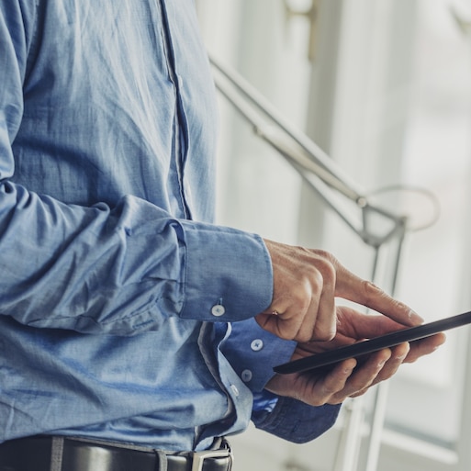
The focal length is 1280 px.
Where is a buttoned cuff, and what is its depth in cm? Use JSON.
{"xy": [225, 274], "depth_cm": 109.6}
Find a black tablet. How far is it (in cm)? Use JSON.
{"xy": [395, 338], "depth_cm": 115.1}
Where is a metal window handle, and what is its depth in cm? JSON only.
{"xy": [304, 11], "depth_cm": 244.1}
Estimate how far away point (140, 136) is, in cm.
116.8
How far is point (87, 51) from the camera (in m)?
1.147
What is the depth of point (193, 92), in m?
1.291
